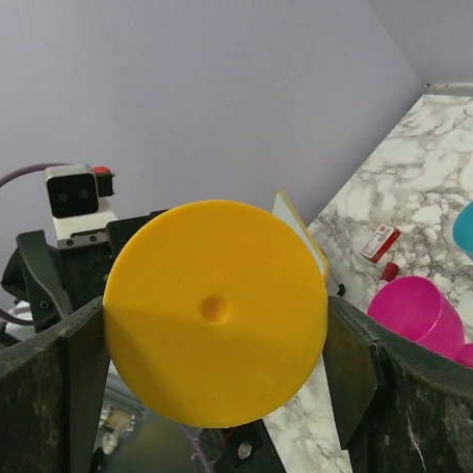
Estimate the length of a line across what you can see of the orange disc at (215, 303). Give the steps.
Physical size ≈ 7.2 cm
Edges: (215, 201), (215, 426)
Size in the image = 426 - 201 = 225 px
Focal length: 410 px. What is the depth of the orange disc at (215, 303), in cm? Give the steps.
Distance = focal length × physical size / size in the image = 410 × 7.2 / 225 = 13.1 cm
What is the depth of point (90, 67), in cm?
74.6
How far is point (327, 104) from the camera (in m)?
0.896
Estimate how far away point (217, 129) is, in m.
0.852
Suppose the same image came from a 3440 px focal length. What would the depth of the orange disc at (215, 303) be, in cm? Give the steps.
Distance = focal length × physical size / size in the image = 3440 × 7.2 / 225 = 110.1 cm
